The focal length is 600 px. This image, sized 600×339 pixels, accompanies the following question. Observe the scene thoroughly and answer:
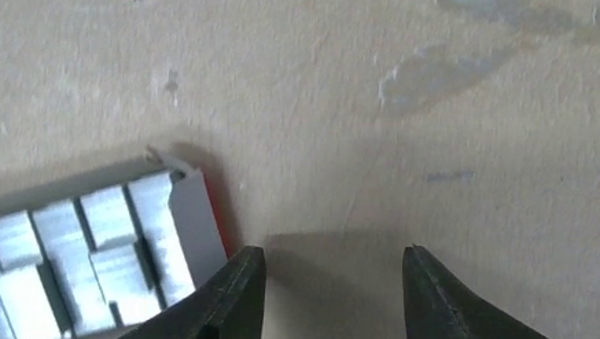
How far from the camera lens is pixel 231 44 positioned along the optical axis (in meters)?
0.15

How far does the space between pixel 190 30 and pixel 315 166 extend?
1.78 inches

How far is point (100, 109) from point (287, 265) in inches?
2.44

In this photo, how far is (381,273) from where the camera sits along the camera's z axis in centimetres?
15.3

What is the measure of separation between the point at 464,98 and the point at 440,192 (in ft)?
0.08

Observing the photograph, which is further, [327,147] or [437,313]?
[327,147]

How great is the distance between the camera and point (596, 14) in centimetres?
13.8

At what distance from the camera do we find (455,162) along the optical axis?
14.7 centimetres

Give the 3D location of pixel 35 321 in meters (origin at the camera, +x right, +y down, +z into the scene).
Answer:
(-0.067, 0.039, 0.154)

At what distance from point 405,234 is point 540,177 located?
3.6 cm

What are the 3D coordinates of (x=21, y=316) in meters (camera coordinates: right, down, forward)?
(-0.071, 0.038, 0.154)

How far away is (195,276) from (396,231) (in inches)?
2.05

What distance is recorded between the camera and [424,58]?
5.68 inches

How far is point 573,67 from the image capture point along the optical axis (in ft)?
0.46

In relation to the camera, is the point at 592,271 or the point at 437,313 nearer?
the point at 437,313

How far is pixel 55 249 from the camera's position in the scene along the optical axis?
0.506 feet

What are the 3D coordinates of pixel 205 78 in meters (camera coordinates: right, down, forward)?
(-0.023, -0.022, 0.151)

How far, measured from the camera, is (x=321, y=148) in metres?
0.15

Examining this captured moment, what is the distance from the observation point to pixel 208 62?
0.15m

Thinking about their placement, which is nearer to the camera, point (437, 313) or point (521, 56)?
point (437, 313)
